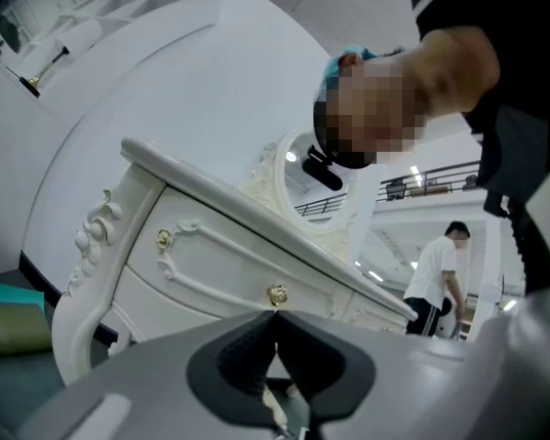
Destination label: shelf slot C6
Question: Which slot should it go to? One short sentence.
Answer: It should go to slot C6.

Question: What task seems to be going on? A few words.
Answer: using a gripper near a dresser

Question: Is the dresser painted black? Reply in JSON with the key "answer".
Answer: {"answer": "no"}

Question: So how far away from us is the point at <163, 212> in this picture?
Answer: 166 millimetres

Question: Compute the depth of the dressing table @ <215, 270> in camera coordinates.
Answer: 173 millimetres

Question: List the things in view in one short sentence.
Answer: There is a white dresser with a mirror, a dark gripper, two people and a railing.

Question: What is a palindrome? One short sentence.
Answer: A palindrome is a word or phrase that reads the same forwards and backwards.

